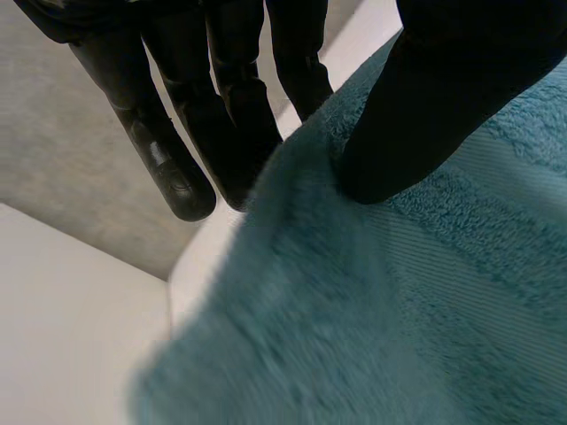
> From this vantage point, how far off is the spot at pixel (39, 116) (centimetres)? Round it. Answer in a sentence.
The range from the camera to the spot at pixel (39, 116) is 52 cm.
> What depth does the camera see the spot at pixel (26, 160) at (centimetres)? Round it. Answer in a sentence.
The spot at pixel (26, 160) has a depth from the camera of 53 cm.
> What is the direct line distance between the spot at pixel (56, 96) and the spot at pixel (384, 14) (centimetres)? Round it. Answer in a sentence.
As the crow flies, the spot at pixel (56, 96) to the spot at pixel (384, 14) is 51 cm.
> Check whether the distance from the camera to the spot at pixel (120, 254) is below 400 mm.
no
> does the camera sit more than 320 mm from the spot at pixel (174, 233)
yes
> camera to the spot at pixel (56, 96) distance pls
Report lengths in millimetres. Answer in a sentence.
The distance between the lens and the spot at pixel (56, 96) is 518 mm.
